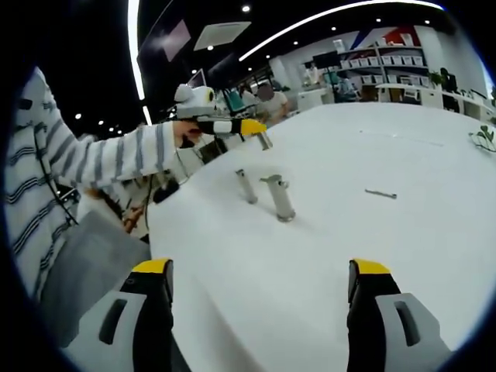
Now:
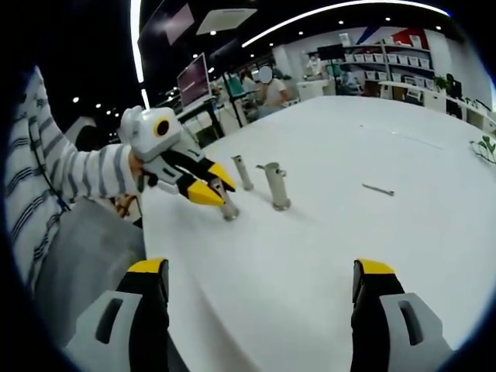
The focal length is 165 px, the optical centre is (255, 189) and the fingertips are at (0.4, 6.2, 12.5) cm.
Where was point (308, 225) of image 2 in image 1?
[311, 234]
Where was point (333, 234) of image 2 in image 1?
[336, 241]
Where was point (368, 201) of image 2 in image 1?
[370, 206]
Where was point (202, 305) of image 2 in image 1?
[209, 310]
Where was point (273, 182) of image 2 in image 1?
[276, 194]
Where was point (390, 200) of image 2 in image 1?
[392, 203]
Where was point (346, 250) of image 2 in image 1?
[348, 255]
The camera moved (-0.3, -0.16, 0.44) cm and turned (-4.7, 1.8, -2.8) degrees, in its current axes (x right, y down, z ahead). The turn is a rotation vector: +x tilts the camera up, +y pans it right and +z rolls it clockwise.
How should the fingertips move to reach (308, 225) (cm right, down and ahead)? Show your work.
Match in image 1: (311, 234)
Lens distortion: small
With the camera's turn undone = (311, 234) rotated by (4.7, -1.8, 2.8) degrees = (302, 222)
Shift in x = 302 - 308 = -6 px, too small to triangulate
Depth by eye: about 18.6 cm
Right of the camera: about 6.3 cm
Down from the camera: about 4.3 cm
Offset = (right, down, depth) - fingertips = (6.3, 4.3, 18.6) - (0.4, 6.2, 12.5) = (5.9, -1.9, 6.1) cm
Would closing now pinch that exact spot? no
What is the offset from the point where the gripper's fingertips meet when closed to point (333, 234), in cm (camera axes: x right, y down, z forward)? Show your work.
Match in image 1: (336, 241)
Lens distortion: too large to triangulate
Depth by eye: about 16.4 cm
Right of the camera: about 8.7 cm
Down from the camera: about 5.0 cm
Offset = (right, down, depth) - fingertips = (8.7, 5.0, 16.4) - (0.4, 6.2, 12.5) = (8.3, -1.2, 3.9) cm
Would closing now pinch that exact spot? no
